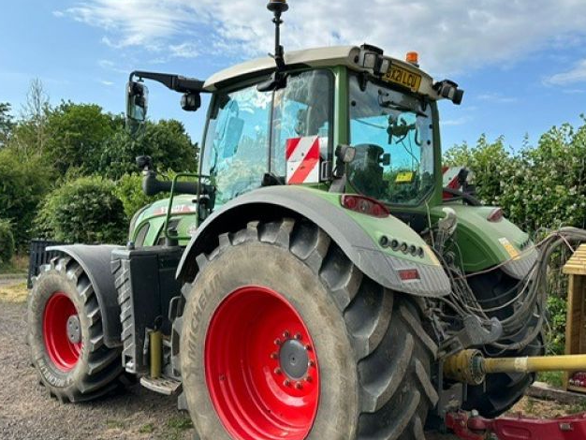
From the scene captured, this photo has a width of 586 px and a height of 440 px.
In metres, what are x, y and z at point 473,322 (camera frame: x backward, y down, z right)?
(-2.95, 0.54, 0.96)

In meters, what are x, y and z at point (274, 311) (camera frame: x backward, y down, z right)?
(-3.08, 0.50, -0.10)

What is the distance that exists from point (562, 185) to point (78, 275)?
506 cm

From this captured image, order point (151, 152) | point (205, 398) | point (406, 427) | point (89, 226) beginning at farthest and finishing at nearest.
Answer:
point (151, 152)
point (89, 226)
point (205, 398)
point (406, 427)

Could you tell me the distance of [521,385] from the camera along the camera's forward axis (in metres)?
3.66

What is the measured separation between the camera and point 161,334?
382 centimetres

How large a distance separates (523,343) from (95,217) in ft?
43.4

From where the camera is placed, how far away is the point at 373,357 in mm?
2424

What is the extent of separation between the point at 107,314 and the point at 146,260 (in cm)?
58

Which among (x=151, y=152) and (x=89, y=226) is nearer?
(x=89, y=226)

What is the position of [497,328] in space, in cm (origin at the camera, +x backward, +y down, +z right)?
(-300, 58, 110)

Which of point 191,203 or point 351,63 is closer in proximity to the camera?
point 351,63

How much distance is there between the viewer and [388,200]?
11.4 ft

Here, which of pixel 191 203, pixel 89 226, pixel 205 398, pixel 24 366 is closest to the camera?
pixel 205 398

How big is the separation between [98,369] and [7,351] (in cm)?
283

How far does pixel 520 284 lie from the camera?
3.55 metres

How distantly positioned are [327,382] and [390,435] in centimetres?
35

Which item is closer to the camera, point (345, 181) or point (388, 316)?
point (388, 316)

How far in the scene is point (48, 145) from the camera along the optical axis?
3224cm

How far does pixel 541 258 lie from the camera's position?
3096 millimetres

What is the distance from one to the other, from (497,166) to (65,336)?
17.0 ft

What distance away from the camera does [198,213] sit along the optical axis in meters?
4.03

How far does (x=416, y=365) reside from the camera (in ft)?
8.11
